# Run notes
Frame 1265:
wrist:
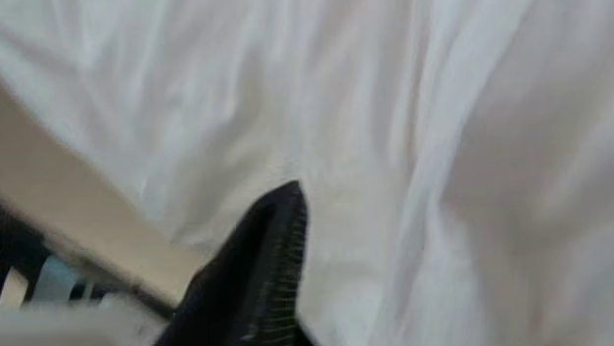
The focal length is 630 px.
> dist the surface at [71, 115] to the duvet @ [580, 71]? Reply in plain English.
I get 43.5 cm.
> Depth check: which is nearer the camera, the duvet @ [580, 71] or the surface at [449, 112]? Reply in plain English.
The duvet @ [580, 71], it seems.
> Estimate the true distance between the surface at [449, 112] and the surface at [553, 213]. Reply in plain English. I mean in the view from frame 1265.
Somewhere around 7.2 cm.
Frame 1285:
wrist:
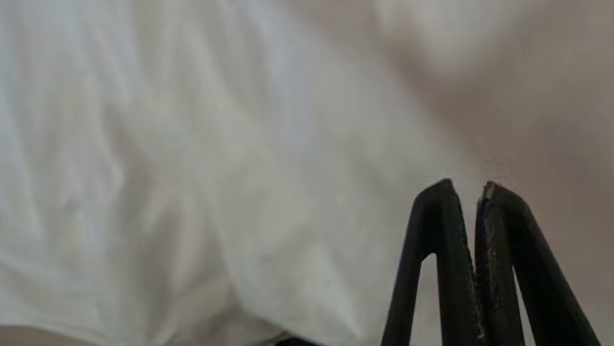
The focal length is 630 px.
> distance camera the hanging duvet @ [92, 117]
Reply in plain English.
Estimated at 43.3 cm.
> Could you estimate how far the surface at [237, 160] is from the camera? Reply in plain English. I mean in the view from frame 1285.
36.3 cm.
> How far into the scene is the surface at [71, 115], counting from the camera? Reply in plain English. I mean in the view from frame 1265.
Its depth is about 56.2 cm.
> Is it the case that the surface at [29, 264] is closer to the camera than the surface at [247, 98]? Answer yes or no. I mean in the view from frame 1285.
no
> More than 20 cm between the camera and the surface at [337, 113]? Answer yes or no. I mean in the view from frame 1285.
yes
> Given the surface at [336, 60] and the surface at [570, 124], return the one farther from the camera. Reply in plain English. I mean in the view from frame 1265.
My answer is the surface at [336, 60].
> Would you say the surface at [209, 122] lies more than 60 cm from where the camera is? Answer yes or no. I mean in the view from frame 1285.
no
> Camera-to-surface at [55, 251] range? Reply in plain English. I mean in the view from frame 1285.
The camera is 49.6 cm from the surface at [55, 251].
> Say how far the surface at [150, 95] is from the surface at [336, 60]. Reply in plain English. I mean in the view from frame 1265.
It's about 18.1 cm.
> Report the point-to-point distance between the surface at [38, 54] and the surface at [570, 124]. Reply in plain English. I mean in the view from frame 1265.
Around 44.4 cm, point to point.
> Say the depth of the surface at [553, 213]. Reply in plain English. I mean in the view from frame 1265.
I'd say 24.7 cm.
